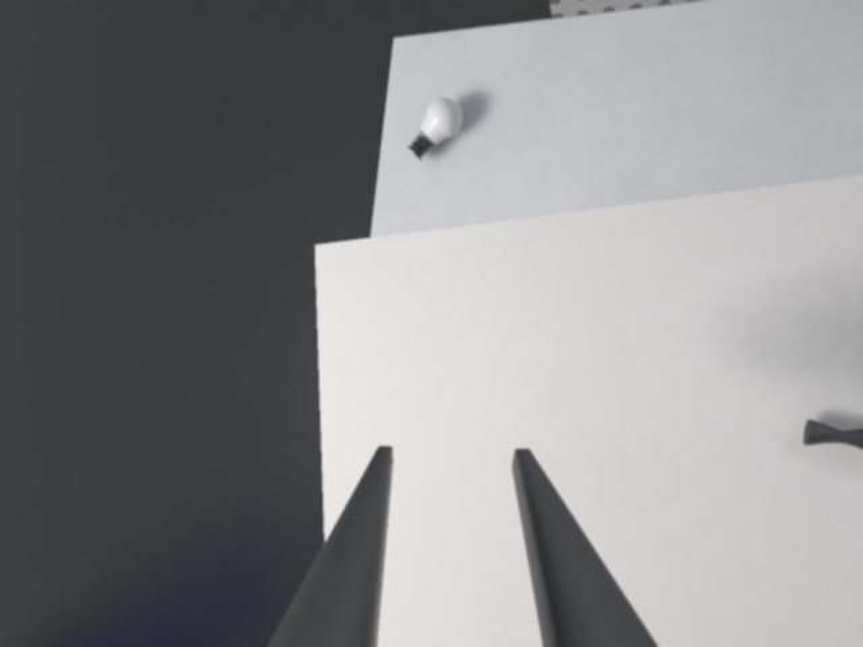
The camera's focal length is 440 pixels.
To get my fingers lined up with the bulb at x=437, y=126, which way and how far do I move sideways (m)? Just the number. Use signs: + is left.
+0.004
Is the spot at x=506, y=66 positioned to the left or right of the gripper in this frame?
right
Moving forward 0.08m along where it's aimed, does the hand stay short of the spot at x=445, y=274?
yes
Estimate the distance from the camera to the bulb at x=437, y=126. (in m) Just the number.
0.232
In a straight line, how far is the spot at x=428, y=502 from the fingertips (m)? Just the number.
0.128
